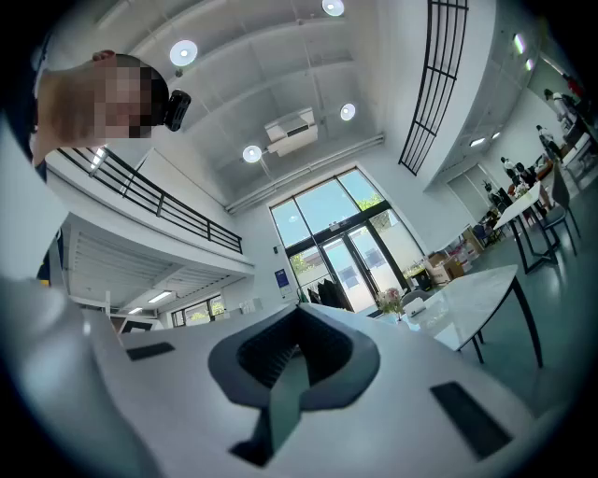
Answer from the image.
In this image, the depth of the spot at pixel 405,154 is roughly 3.63 meters.
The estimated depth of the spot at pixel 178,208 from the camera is 2.52 meters.
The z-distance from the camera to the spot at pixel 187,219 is 2.69 meters.
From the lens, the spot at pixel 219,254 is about 2.89 meters away.
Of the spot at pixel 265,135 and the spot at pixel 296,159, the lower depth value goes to the spot at pixel 265,135.
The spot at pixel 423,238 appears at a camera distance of 3.11 meters.
